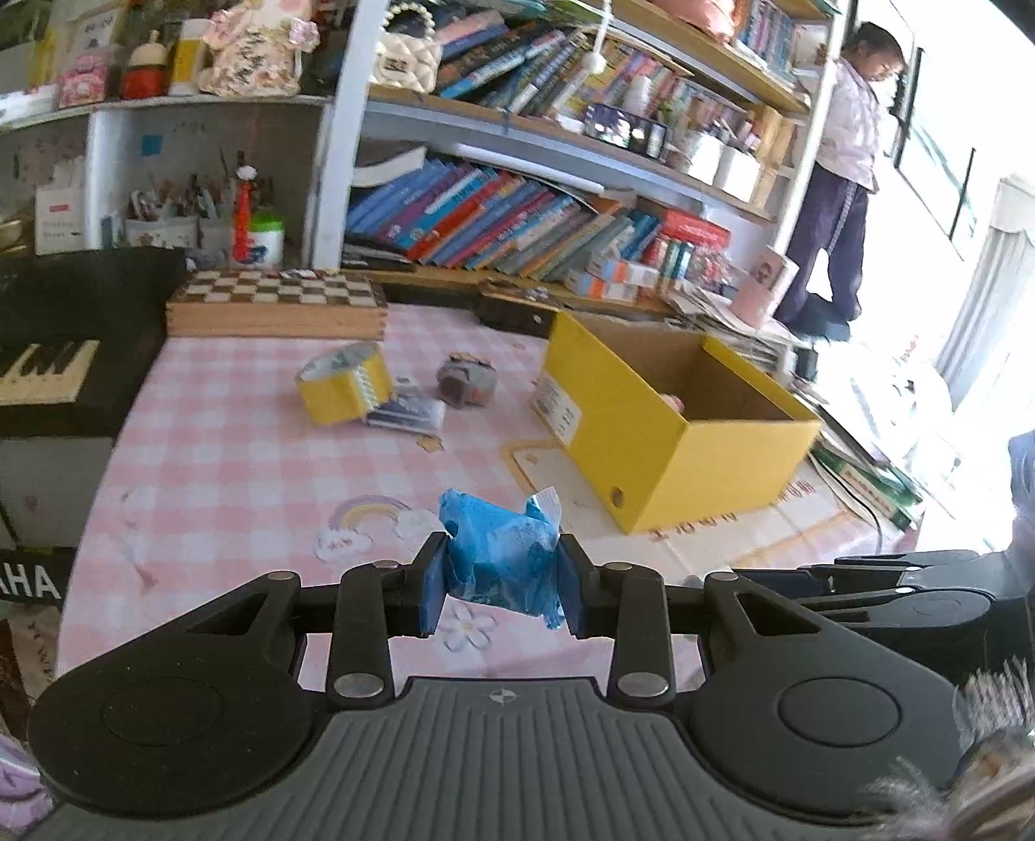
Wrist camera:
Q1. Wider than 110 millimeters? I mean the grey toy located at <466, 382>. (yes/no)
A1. no

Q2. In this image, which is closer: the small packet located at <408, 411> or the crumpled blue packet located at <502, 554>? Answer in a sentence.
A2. Depth-wise, of the small packet located at <408, 411> and the crumpled blue packet located at <502, 554>, the nearer is the crumpled blue packet.

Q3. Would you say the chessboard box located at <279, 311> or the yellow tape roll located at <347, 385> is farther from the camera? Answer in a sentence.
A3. In this photo, of the chessboard box located at <279, 311> and the yellow tape roll located at <347, 385>, the more distant one is the chessboard box.

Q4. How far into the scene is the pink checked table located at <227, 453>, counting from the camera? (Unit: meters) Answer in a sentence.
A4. Looking through the camera, the pink checked table located at <227, 453> is about 0.361 meters away.

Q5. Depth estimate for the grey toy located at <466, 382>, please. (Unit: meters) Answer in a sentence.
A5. The grey toy located at <466, 382> has a depth from the camera of 0.491 meters.

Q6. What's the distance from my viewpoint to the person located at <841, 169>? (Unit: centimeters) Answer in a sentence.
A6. From the viewpoint of this photo, the person located at <841, 169> is 98.4 centimeters away.

